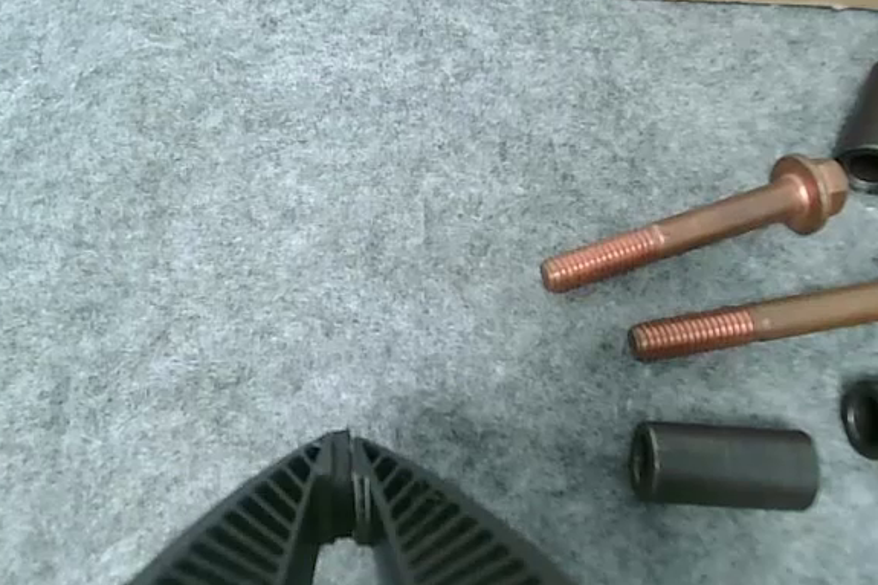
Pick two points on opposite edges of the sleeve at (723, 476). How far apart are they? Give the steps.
True size ≈ 1.7 cm
Edges: (722, 506), (727, 425)
Apparent size = √((727 − 722)² + (506 − 425)²) = 81 px
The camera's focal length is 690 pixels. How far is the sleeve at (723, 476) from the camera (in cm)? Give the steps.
Depth = focal length × true size ÷ apparent size = 690 × 1.7 ÷ 81 = 14.5 cm
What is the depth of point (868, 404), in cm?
15.4
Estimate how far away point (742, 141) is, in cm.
19.0
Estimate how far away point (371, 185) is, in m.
0.192
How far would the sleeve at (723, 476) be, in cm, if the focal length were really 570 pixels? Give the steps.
Depth = focal length × true size ÷ apparent size = 570 × 1.7 ÷ 81 = 12.0 cm
